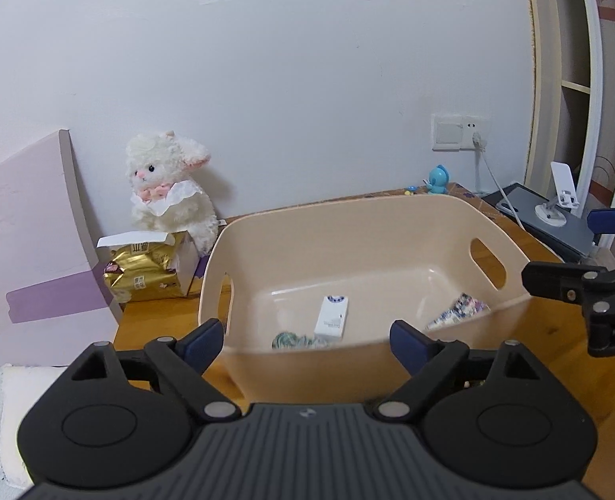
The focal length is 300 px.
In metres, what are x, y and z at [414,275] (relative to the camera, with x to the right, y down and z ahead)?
(0.152, 0.036, 0.404)

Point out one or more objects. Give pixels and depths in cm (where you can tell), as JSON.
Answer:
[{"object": "pink board", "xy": [37, 247]}, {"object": "crumpled checked cloth", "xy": [291, 339]}, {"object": "white box", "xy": [331, 318], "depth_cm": 34.2}, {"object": "beige plastic bin", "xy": [370, 227], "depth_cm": 37.6}, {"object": "gold packet", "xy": [140, 271], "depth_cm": 40.3}, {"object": "white plush lamb", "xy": [168, 187], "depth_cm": 45.4}]

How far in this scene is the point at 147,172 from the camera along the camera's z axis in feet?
1.417

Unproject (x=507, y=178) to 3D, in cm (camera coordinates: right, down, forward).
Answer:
(60.7, -22.1, 73.8)

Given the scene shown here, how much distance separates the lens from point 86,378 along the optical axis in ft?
0.228

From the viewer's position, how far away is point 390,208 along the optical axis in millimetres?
365

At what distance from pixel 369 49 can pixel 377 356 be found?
572 millimetres

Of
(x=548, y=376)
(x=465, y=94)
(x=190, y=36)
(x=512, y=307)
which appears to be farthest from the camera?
(x=465, y=94)

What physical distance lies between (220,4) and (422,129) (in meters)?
0.511

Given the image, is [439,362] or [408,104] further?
[408,104]

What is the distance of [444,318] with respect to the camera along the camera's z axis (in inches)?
12.08

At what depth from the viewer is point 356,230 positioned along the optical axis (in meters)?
0.376

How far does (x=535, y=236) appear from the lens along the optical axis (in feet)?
1.828

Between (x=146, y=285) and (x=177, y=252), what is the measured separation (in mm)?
70

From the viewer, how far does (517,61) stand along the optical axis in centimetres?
53.8

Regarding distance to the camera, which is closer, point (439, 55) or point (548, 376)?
point (548, 376)

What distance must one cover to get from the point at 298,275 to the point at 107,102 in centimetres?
50.3

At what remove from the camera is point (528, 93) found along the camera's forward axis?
0.597 m
